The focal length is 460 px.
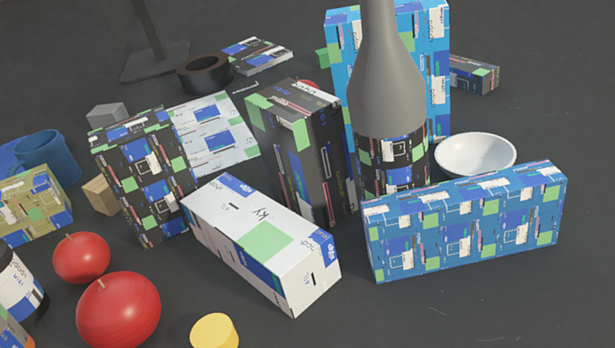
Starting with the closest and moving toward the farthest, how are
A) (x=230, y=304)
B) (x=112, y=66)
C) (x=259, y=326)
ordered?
1. (x=259, y=326)
2. (x=230, y=304)
3. (x=112, y=66)

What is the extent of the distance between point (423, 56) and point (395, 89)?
8.47 inches

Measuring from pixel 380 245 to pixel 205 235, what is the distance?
0.732 feet

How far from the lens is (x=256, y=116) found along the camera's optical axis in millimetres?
541

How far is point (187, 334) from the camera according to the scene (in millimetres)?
482

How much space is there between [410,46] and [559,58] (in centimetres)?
38.7

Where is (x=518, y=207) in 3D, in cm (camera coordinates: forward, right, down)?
(44.9, 20.7, 3.3)

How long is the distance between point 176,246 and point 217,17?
3.428 feet

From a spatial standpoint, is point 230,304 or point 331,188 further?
point 331,188

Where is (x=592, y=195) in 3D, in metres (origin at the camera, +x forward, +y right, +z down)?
(0.533, 0.331, 0.025)

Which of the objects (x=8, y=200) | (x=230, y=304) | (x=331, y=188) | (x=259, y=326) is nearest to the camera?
(x=259, y=326)

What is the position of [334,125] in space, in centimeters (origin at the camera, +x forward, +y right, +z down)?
(50.9, 3.0, -5.3)

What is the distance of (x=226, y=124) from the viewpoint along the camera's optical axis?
0.851 m

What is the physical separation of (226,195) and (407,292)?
0.238m

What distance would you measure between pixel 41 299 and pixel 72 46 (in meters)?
1.203

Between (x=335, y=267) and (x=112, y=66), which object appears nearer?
(x=335, y=267)

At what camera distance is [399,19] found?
574mm

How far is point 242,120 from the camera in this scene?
2.791 feet

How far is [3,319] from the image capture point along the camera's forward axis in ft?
1.539

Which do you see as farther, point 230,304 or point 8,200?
point 8,200

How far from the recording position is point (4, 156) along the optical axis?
0.894 m

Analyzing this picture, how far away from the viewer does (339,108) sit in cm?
50.3

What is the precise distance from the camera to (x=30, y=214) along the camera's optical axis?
0.653m
